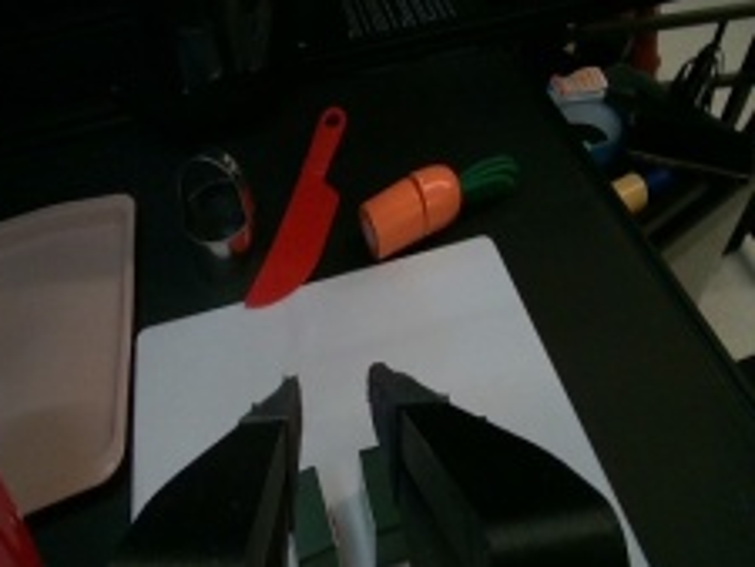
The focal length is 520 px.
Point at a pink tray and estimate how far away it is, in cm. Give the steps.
Location: (35, 323)
Edge pixels: (28, 216), (28, 511)
Apparent size = 511 - 216 = 295 px
True size ~ 20.0 cm
Depth = focal length * true size / apparent size = 520 * 20.0 / 295 = 35.3 cm
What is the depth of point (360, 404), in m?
0.31
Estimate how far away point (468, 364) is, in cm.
31.8
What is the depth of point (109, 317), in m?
0.36
